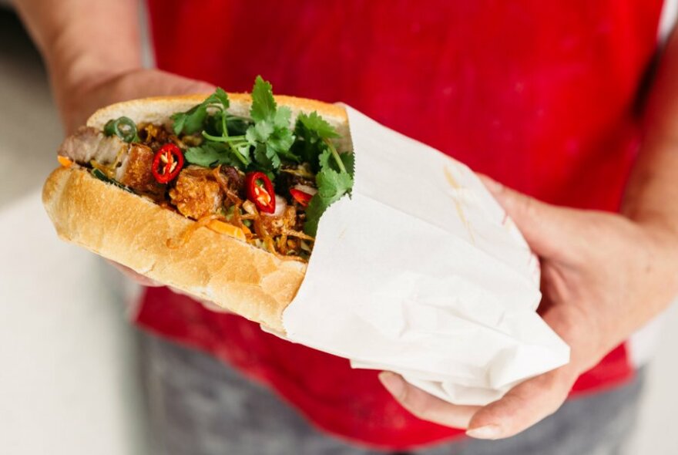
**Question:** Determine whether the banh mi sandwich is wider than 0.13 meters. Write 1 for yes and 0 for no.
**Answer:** 0

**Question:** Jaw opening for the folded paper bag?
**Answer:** The folded paper bag: about 0.093 meters.

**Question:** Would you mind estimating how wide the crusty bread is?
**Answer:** It's about 0.082 meters across.

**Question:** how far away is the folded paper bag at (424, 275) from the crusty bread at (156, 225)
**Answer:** 0.112 meters or so.

